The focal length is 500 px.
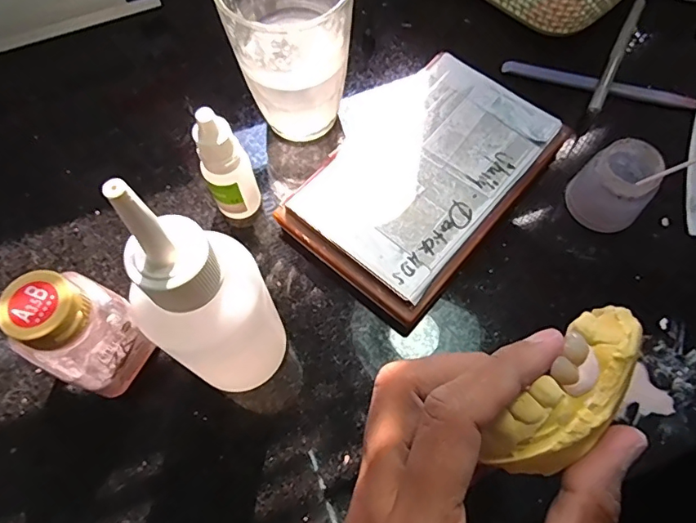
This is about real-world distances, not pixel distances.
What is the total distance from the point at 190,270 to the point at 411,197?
0.488 ft

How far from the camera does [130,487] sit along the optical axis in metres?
0.233

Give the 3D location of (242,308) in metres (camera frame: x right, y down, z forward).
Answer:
(-0.037, 0.017, 0.177)

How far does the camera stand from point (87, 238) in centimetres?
28.6

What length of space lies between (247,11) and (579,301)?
237mm

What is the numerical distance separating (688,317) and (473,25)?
0.236 meters

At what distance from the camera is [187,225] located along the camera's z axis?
0.523 ft

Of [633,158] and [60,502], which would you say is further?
[633,158]

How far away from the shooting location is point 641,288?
269 millimetres

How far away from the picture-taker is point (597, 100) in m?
0.308

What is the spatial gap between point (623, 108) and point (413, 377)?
0.834ft

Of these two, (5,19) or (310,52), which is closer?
(310,52)

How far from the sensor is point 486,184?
274mm

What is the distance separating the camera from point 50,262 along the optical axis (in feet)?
0.918

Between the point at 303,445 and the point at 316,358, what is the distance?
4.2 centimetres

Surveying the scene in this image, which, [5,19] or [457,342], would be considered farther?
[5,19]

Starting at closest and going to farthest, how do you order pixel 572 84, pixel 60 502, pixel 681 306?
pixel 60 502, pixel 681 306, pixel 572 84

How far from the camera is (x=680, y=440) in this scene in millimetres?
239

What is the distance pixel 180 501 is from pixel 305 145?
0.680ft

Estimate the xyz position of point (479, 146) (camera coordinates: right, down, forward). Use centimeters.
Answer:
(7.5, -6.5, 28.5)

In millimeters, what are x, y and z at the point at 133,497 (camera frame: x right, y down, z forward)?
(-99, 109, 231)

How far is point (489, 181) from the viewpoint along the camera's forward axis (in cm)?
27.5

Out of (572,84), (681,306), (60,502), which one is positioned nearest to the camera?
(60,502)
